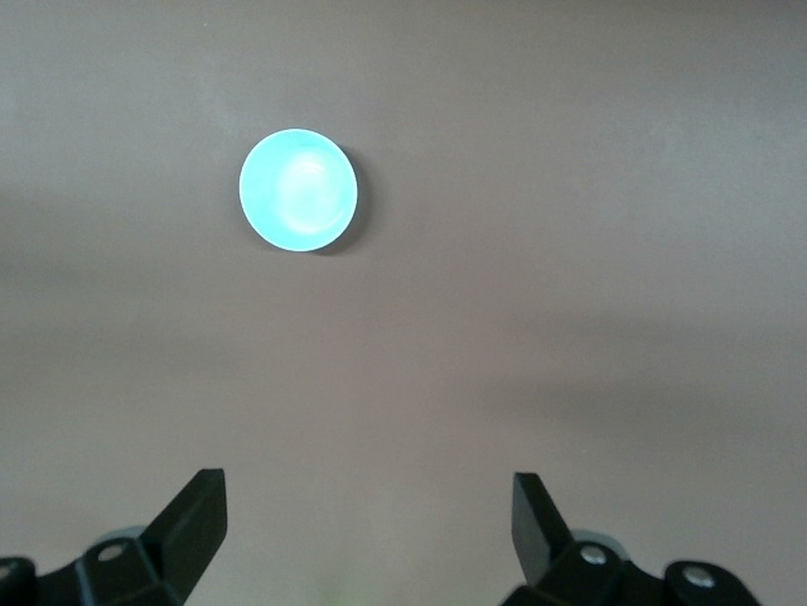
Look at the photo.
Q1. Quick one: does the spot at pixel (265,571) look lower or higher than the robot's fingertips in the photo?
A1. Lower.

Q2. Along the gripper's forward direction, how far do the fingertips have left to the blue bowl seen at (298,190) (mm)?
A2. 382 millimetres.

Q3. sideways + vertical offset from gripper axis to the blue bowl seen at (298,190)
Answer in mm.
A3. Left by 103 millimetres / up by 141 millimetres.

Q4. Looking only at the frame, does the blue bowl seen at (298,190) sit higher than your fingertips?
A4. Yes.

